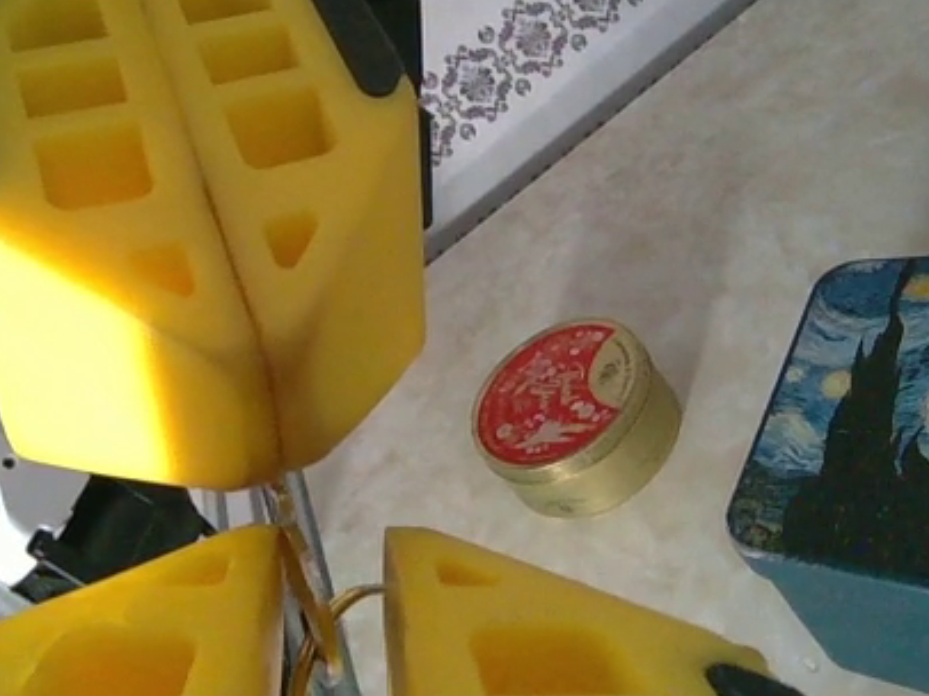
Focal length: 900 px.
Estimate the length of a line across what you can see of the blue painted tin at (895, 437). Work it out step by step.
Real span ≈ 14.1 cm
Edges: (895, 262), (895, 681)
Span in the image = 681 − 262 = 419 px
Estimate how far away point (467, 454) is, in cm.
52.0
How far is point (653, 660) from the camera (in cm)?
6.4
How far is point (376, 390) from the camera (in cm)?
9.2
